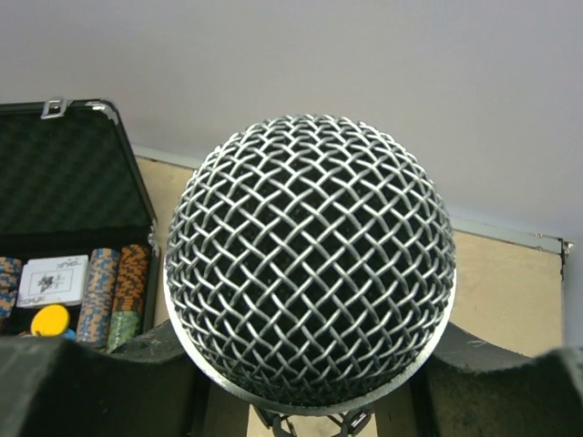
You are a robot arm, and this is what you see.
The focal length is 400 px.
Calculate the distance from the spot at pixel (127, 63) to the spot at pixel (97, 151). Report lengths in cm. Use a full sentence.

The estimated distance from the spot at pixel (97, 151) to the spot at pixel (127, 63) is 15.5 cm.

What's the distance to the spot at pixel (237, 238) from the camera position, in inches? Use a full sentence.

The distance from the camera to the spot at pixel (237, 238) is 2.7 in.

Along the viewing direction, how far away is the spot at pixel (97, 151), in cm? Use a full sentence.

Looking through the camera, the spot at pixel (97, 151) is about 52.3 cm away.

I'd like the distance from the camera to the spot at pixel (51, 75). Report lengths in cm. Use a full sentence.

From the lens, the spot at pixel (51, 75) is about 66.3 cm away.

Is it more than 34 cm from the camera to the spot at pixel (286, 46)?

Yes

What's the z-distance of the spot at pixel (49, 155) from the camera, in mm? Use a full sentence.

The spot at pixel (49, 155) is at a depth of 526 mm.

